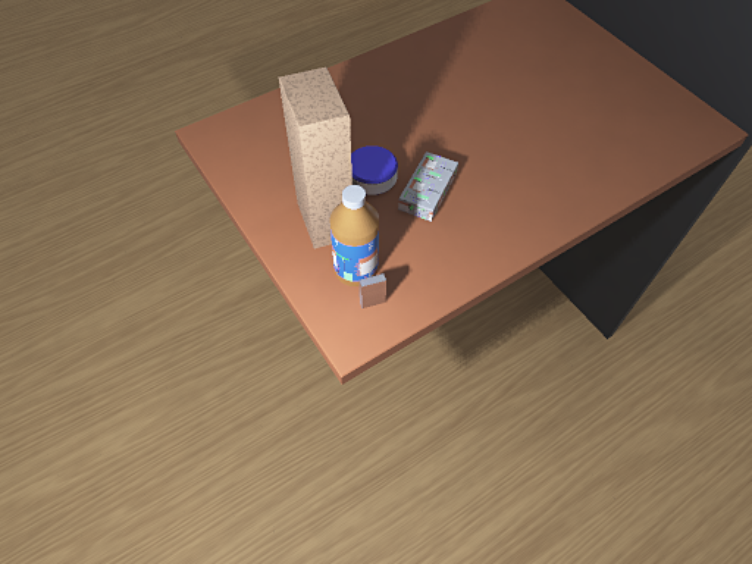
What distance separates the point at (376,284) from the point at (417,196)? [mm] 199
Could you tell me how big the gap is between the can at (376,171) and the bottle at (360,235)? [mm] 110
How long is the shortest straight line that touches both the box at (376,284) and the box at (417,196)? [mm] 160
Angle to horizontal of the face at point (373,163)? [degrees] 0
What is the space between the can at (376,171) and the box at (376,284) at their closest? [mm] 193
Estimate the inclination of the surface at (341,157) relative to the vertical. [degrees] 0
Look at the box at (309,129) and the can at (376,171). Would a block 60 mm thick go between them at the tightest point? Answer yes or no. no
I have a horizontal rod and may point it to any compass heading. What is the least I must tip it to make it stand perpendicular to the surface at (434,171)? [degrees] 90
